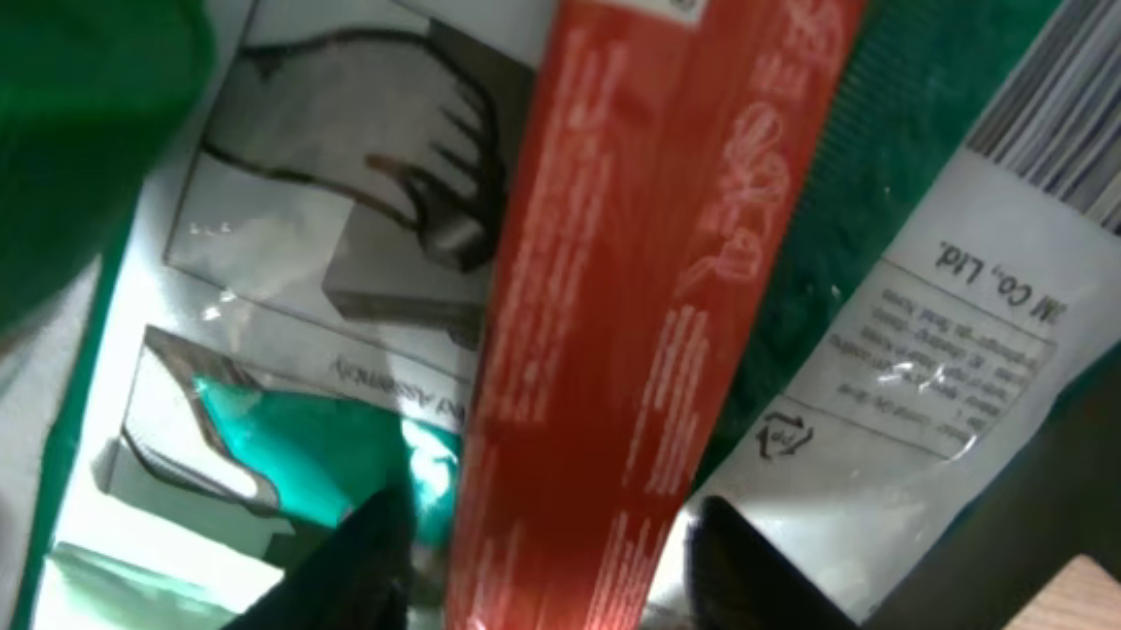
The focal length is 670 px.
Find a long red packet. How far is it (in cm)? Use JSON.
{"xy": [709, 15], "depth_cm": 6.0}
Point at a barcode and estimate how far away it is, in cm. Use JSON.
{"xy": [1095, 124], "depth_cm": 7.9}
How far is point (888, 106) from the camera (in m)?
0.08
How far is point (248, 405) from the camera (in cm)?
8.7
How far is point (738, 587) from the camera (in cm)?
7.2
